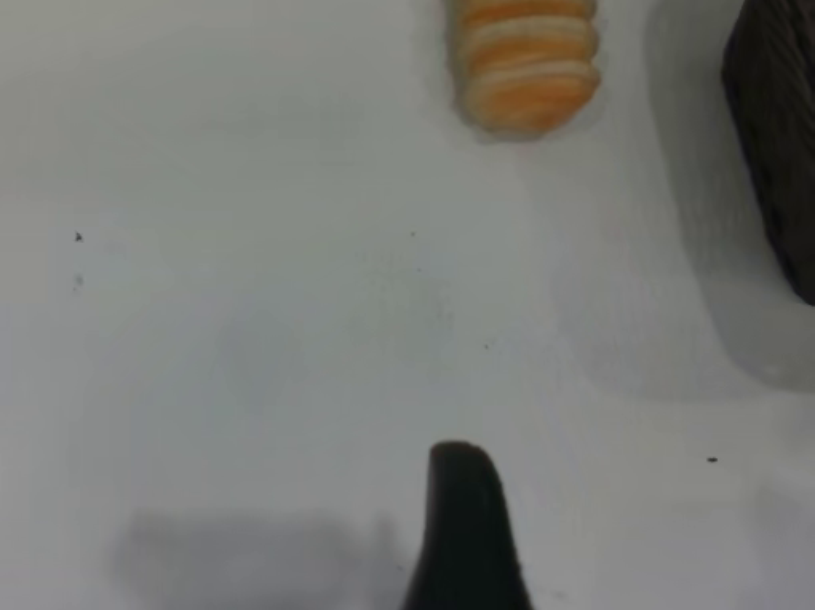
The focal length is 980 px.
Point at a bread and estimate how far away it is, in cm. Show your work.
Pixel: (526, 15)
Endpoints: (449, 15), (595, 15)
Size in the image = 595 - 449 = 146 px
True size ~ 6.5 cm
Distance from the camera = focal length * true size / size in the image = 980 * 6.5 / 146 = 43.6 cm
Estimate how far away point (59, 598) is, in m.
0.410
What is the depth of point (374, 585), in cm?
41.3
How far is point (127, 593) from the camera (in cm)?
41.1
